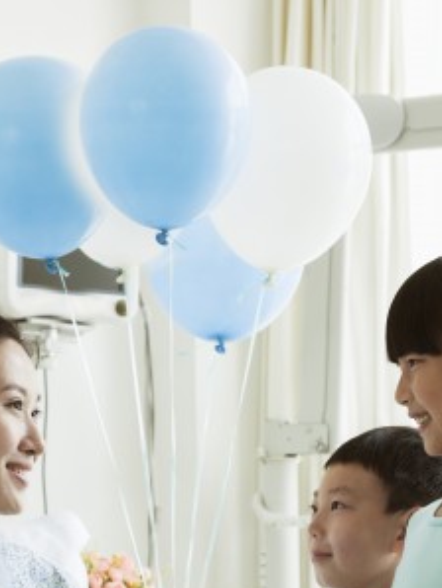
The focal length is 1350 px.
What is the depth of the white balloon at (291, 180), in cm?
219.1
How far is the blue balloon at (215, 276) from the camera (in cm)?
247.7
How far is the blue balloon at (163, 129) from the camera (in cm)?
202.5
